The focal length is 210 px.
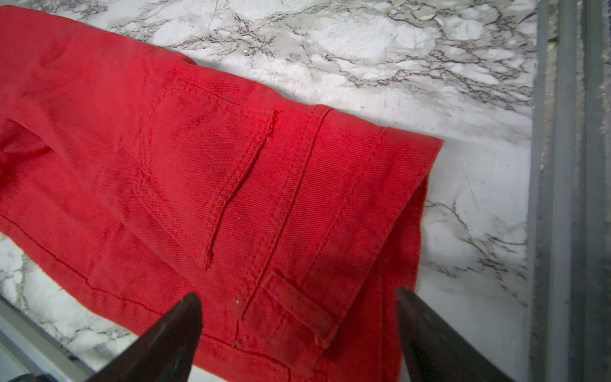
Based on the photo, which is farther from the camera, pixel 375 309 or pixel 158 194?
pixel 158 194

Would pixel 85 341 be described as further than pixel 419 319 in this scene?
Yes

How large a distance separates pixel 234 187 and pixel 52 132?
0.258 m

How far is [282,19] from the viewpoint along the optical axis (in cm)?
24.5

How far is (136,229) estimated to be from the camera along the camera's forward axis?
0.186m

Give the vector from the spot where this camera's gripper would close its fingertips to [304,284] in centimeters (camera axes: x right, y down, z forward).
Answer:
(0.4, 0.7, 3.8)

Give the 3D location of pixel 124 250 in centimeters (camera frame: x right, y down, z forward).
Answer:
(-15.3, 5.4, 18.8)

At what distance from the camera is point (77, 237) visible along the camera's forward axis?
0.220 metres

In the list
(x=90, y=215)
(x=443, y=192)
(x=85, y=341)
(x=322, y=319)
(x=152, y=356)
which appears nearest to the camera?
(x=152, y=356)

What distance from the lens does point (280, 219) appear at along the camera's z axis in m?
0.144

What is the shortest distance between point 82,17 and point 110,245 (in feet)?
1.370

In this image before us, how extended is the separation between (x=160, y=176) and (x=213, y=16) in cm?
21.8

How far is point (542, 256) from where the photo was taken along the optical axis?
0.130m

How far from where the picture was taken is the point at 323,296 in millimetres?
129

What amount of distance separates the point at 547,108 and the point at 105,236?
386 millimetres

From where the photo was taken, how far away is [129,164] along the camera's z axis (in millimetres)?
212

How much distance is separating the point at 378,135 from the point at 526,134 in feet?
0.375

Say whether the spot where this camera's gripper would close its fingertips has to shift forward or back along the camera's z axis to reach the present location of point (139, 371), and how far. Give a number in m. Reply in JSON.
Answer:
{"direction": "back", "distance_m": 0.036}

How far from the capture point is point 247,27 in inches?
10.10

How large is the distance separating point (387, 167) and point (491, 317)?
0.105m

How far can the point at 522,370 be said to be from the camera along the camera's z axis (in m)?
0.119

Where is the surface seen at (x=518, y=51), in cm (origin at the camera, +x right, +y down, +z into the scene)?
(17.5, -9.8, 16.9)

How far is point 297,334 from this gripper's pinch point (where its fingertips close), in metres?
0.044

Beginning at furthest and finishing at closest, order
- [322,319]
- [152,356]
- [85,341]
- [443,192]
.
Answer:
[85,341] > [443,192] > [322,319] > [152,356]

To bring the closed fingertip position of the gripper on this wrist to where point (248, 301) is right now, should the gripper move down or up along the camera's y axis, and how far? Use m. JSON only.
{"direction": "down", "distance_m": 0.019}

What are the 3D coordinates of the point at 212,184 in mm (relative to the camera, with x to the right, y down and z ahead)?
(-65, -1, 162)
